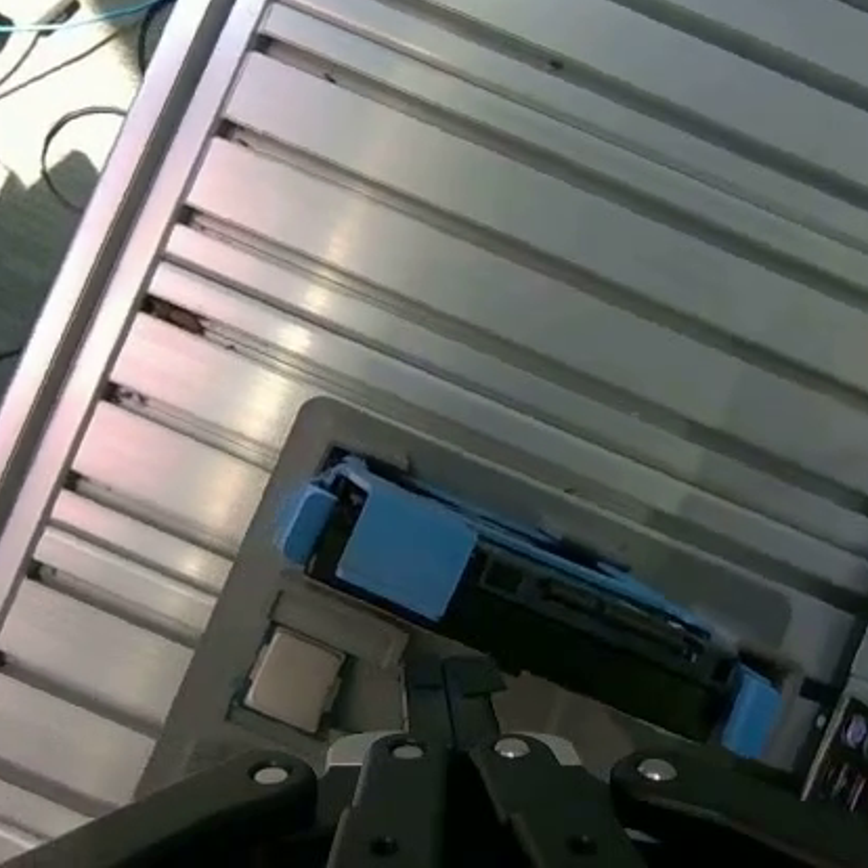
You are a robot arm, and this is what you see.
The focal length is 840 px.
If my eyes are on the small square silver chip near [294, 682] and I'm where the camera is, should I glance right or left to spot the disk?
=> right
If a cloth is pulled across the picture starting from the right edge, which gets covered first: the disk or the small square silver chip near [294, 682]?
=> the disk
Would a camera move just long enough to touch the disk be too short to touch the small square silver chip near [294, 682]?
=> yes
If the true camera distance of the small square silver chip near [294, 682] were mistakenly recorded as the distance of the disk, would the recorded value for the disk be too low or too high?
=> too high
